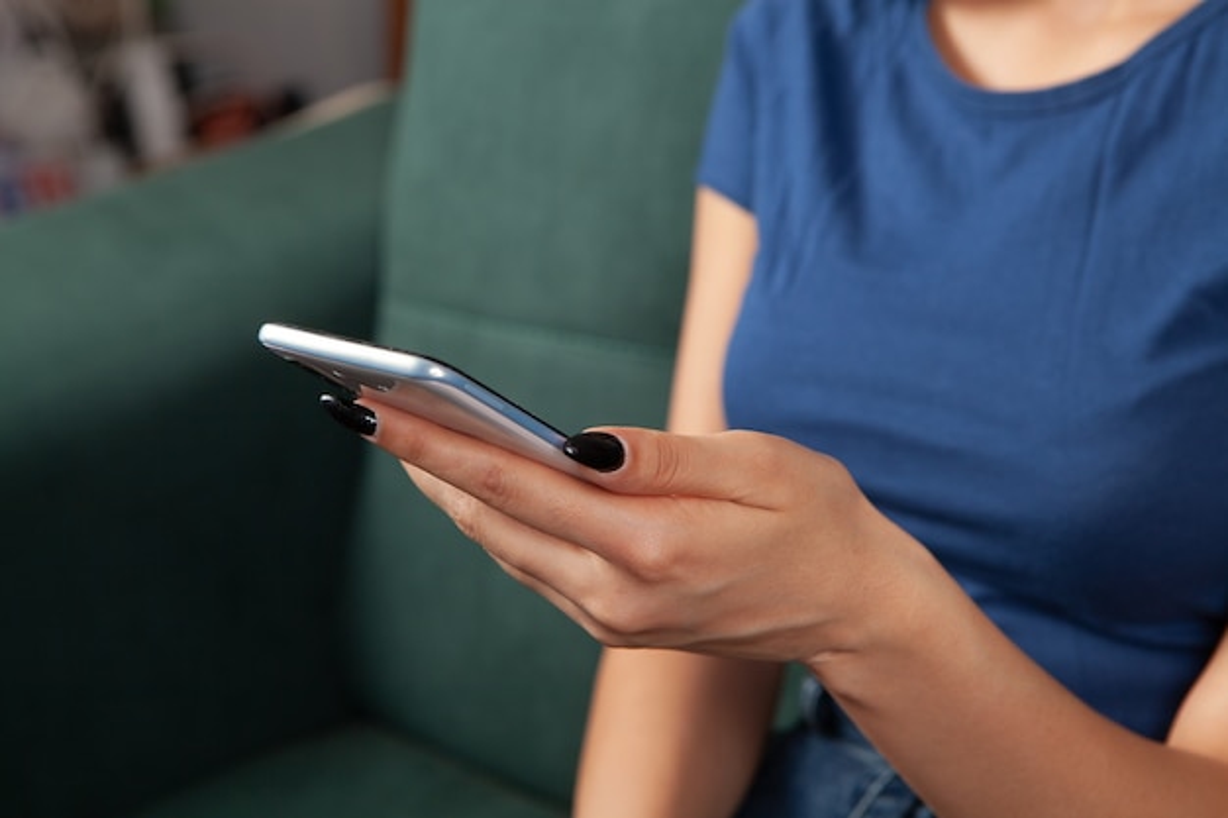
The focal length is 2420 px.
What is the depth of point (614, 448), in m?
0.74
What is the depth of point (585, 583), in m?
0.78
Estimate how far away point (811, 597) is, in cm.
80.1
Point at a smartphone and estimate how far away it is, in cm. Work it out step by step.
Position in the image: (420, 391)
Edge pixels: (263, 328), (577, 465)
Span in pixels = √((577 - 263)² + (465 - 328)²) = 343 px
True span ≈ 10.3 cm
Distance from the camera = focal length × true span / span in pixels = 2420 × 10.3 / 343 = 72.7 cm
